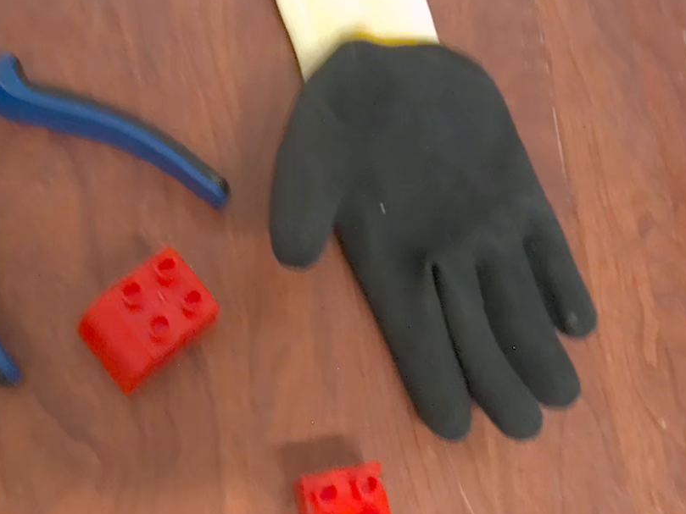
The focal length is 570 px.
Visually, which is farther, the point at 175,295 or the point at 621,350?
the point at 621,350

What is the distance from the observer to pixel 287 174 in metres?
0.215

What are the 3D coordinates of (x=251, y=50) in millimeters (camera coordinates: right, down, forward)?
(-47, -92, 292)

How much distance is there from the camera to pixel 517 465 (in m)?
0.249

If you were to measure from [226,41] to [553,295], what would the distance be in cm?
19.1

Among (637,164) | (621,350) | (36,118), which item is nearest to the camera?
(36,118)

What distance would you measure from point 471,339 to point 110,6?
0.221 metres

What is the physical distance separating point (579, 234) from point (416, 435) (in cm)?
13.4

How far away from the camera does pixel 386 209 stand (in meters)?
0.253

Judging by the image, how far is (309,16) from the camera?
0.298 meters

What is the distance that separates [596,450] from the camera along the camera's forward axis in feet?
0.861

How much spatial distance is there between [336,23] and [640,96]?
0.179 metres

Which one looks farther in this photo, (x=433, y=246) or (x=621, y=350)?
(x=621, y=350)

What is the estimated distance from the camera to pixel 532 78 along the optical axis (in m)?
0.335

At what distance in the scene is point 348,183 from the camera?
0.826 feet

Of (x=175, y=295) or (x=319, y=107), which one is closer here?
(x=175, y=295)

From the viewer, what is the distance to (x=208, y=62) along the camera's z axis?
0.283 meters

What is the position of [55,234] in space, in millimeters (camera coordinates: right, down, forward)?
(-121, -8, 232)

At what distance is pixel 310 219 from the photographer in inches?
8.18

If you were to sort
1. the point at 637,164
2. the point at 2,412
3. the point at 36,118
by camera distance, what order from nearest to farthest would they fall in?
the point at 2,412
the point at 36,118
the point at 637,164

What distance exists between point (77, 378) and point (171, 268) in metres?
0.055

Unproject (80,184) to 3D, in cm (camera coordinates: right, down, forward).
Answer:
(-11.4, -2.8, 24.3)

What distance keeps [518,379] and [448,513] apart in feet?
0.197
